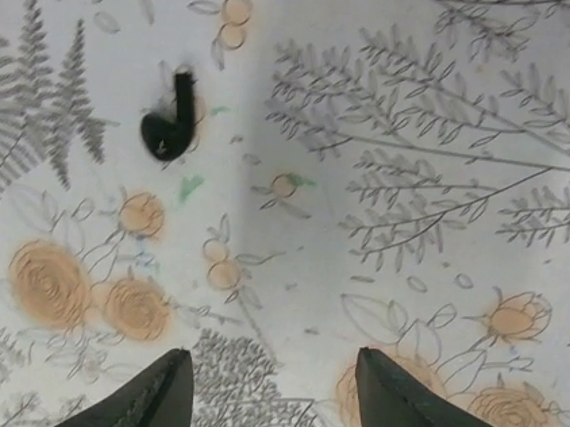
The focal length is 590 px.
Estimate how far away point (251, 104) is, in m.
0.198
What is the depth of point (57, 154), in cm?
22.5
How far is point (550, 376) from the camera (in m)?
0.199
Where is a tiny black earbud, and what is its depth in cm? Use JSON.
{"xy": [165, 133], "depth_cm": 20.3}
